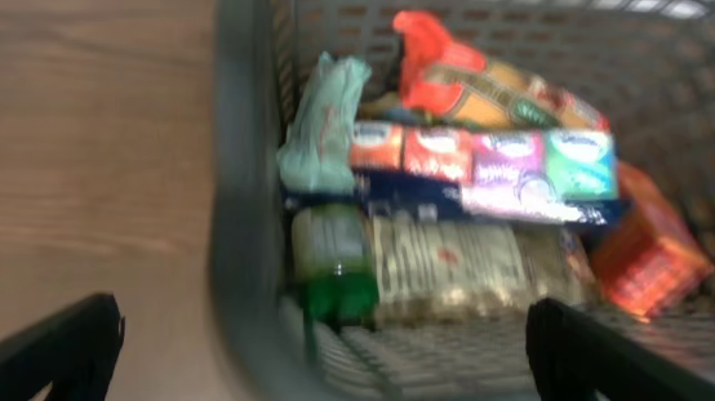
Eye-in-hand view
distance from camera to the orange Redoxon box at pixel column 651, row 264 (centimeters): 31.1
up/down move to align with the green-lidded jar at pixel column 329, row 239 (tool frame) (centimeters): down: 12.6
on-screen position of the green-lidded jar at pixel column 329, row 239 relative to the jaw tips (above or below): above
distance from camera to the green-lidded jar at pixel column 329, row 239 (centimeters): 33.6
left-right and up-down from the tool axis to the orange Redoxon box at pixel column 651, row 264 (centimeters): right: 24.6 / down: 12.9
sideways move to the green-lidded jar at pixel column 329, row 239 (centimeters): right: 0.5
